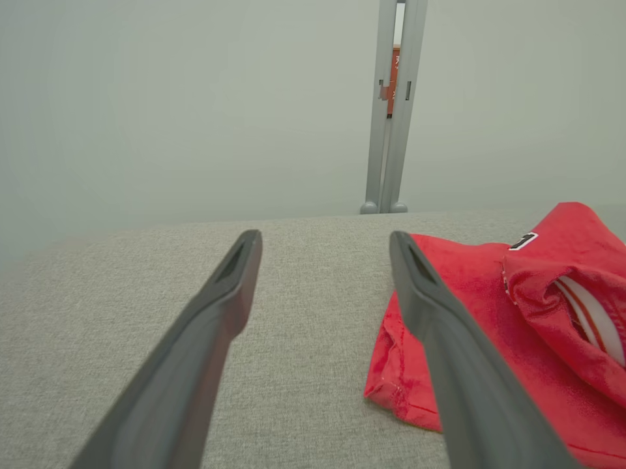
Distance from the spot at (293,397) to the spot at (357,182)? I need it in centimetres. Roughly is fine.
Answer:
Approx. 56 cm.
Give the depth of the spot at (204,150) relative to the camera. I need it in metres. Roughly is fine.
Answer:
Approx. 0.64 m.
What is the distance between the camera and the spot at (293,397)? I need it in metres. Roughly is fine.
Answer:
Approx. 0.20 m.
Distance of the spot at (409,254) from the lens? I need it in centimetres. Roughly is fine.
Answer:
Approx. 10 cm.
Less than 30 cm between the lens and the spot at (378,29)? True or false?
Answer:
False.
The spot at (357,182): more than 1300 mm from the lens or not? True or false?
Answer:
False.
